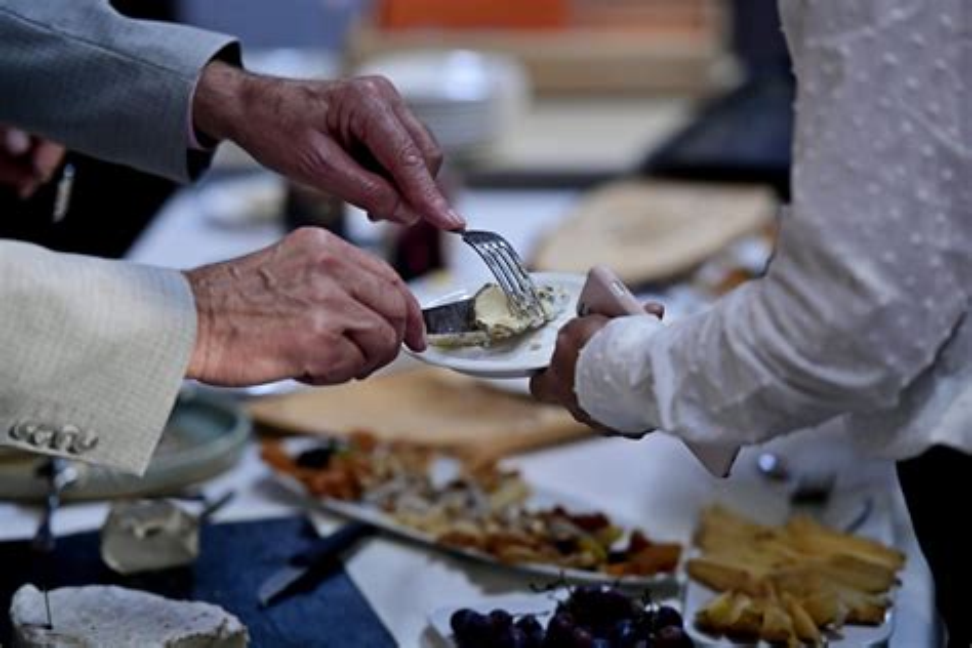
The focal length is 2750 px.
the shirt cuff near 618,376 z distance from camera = 1.63 m
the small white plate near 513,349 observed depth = 1.77 m
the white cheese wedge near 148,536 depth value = 1.95 m
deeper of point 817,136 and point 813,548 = point 813,548
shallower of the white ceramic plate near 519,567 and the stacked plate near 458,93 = the white ceramic plate
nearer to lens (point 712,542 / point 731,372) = point 731,372
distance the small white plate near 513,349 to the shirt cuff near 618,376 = 0.16 m
